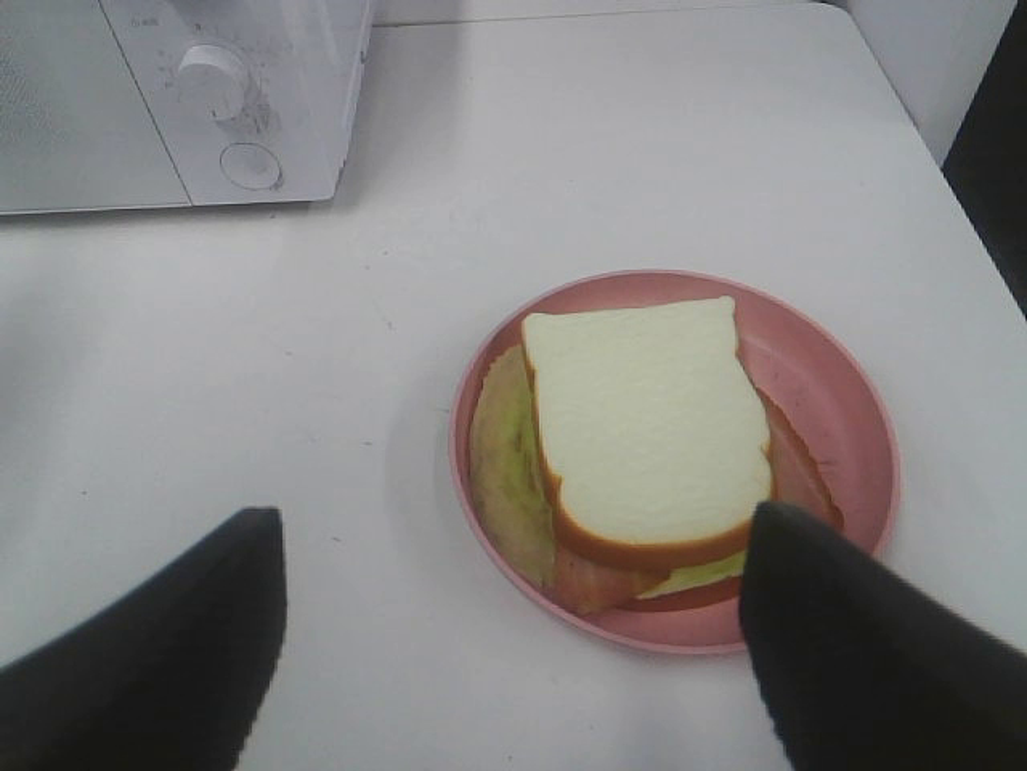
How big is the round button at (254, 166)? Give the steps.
Physical span ≈ 3.5 cm
Edges: (222, 166), (280, 166)
Apparent span = 280 − 222 = 58 px
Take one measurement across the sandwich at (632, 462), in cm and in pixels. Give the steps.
Physical span ≈ 15.0 cm
Edges: (558, 315), (703, 603)
Apparent span = √((703 − 558)² + (603 − 315)²) = 322 px
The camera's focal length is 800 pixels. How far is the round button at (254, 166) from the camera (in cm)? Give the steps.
Distance = focal length × physical span / apparent span = 800 × 3.5 / 58 = 48.3 cm
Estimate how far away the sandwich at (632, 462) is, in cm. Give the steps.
Distance = focal length × physical span / apparent span = 800 × 15.0 / 322 = 37.3 cm
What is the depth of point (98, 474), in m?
0.418
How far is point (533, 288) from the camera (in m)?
0.489
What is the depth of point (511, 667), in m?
0.347
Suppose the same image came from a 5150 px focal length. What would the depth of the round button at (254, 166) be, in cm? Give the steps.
Distance = focal length × physical span / apparent span = 5150 × 3.5 / 58 = 310.8 cm
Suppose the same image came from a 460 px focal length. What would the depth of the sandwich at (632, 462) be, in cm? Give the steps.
Distance = focal length × physical span / apparent span = 460 × 15.0 / 322 = 21.4 cm
